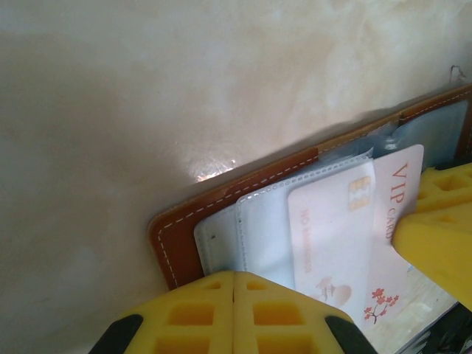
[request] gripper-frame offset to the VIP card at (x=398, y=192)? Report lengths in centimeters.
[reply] The hand-frame displacement from the fingertips to the VIP card at (x=398, y=192) is 6.0 cm to the right, 2.2 cm up and 2.3 cm forward.
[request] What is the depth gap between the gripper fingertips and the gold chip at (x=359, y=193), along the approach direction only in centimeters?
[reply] Approximately 1.5 cm.
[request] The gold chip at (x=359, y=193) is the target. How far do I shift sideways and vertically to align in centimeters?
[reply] Go 4.2 cm to the right and 2.6 cm up.
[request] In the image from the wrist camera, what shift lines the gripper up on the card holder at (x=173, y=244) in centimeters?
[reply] Move 1.6 cm to the left and 2.2 cm up.
